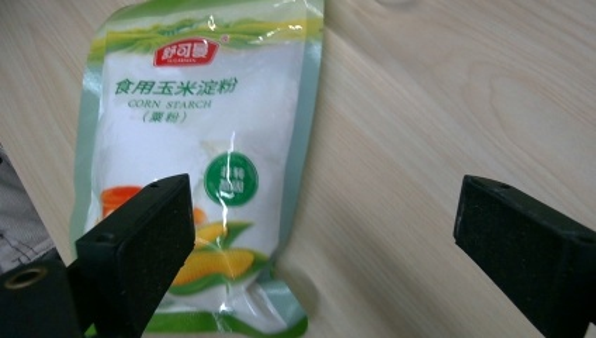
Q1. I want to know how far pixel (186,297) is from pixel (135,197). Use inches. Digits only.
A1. 3.1

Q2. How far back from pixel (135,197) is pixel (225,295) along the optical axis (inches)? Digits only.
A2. 2.3

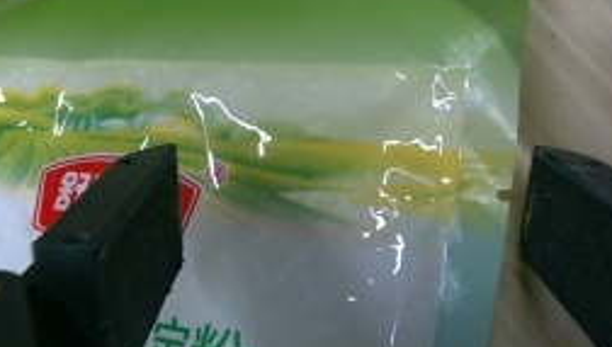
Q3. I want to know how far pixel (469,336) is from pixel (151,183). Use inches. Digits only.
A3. 2.4

